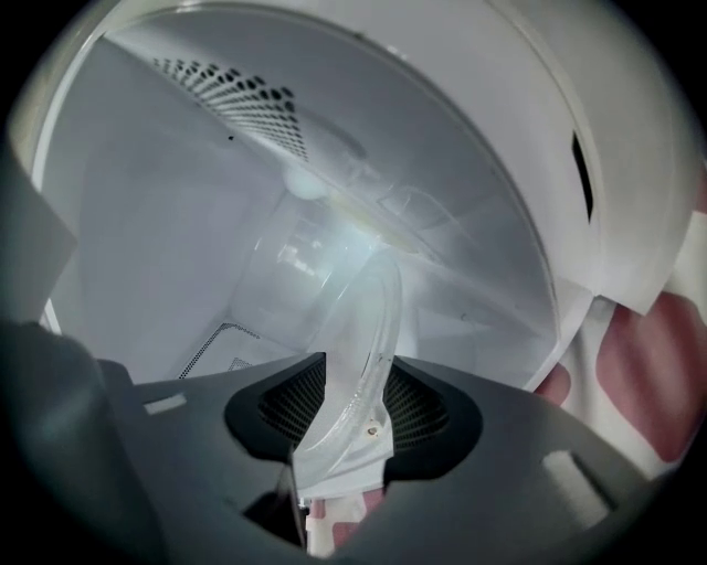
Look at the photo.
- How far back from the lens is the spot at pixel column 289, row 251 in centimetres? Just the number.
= 27.0
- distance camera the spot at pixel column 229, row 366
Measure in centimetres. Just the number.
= 21.7
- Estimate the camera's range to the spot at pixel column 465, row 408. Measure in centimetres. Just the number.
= 4.0
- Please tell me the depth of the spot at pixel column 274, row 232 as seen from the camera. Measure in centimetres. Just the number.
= 25.3
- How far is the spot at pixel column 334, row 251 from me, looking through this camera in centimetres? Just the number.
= 28.3
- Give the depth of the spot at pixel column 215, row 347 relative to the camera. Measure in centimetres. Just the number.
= 21.8
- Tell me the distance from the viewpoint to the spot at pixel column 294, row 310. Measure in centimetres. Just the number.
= 30.0
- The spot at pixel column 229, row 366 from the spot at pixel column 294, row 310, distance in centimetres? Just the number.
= 15.1
